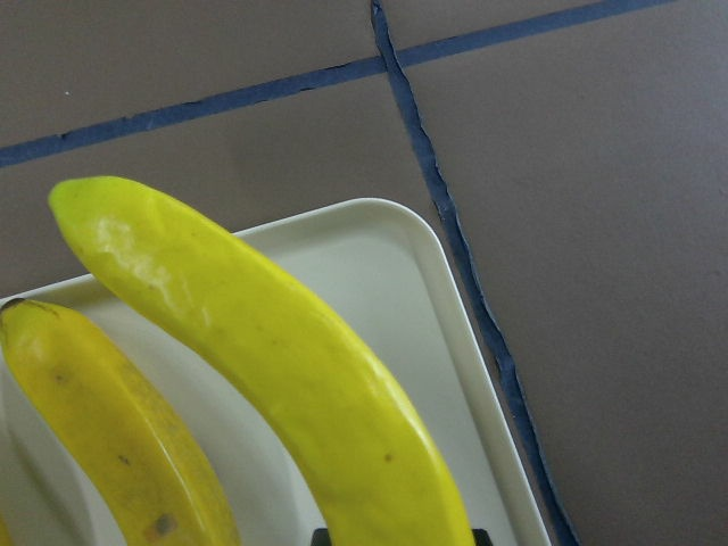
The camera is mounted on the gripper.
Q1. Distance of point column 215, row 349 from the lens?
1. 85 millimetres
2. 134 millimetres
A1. 2

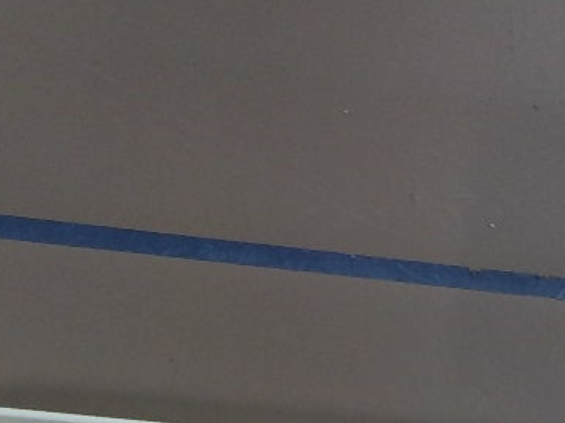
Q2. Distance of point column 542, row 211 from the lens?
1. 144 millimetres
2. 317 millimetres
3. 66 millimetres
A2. 2

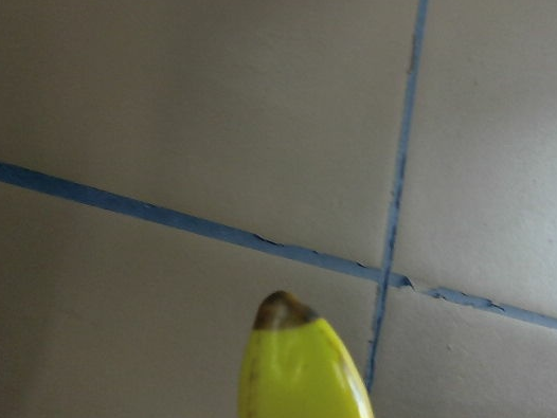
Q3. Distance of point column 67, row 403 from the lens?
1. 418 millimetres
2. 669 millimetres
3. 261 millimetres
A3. 3

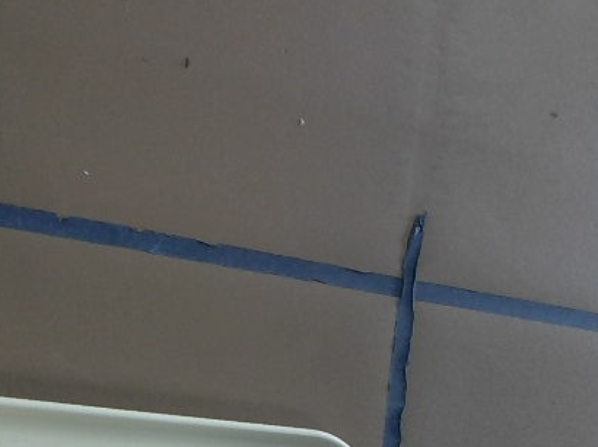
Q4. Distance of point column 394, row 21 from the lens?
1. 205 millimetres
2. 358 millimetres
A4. 2

